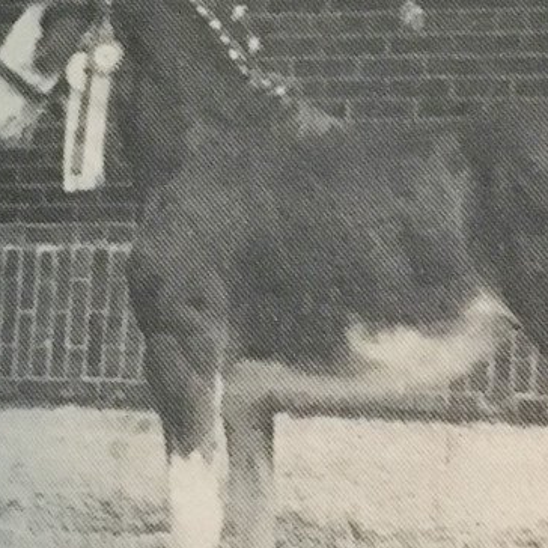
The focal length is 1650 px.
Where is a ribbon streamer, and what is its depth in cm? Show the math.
Pixel: (89, 110)
Edges: (79, 190), (103, 23)
Span in pixels = sqrt((103 - 79)^2 + (190 - 23)^2) = 169 px
True span: about 46.0 cm
Distance = focal length * true span / span in pixels = 1650 * 46.0 / 169 = 449.1 cm
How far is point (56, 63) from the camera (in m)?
4.504
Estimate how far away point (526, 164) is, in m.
4.281
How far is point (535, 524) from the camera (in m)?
4.204
